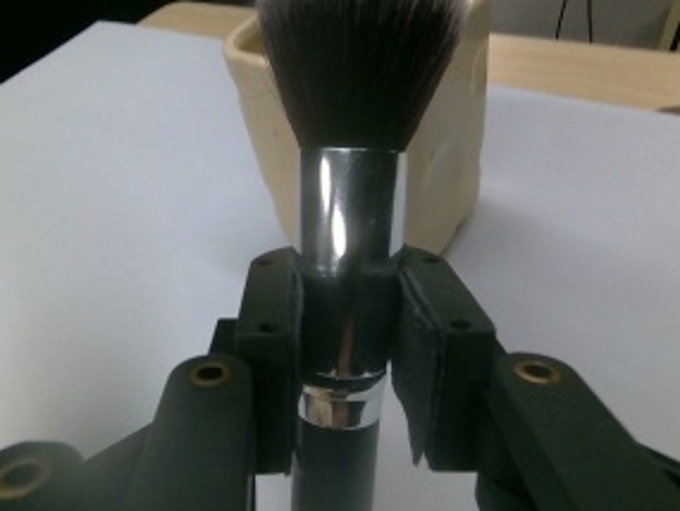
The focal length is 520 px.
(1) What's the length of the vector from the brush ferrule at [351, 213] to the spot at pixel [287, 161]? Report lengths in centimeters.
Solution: 13.4
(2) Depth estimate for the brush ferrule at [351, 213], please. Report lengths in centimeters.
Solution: 7.6
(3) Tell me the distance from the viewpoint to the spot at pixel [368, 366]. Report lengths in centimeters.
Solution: 8.1
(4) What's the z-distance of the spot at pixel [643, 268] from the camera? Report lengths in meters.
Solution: 0.227
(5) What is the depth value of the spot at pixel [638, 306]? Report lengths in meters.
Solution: 0.216
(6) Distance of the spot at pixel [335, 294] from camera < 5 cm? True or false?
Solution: false
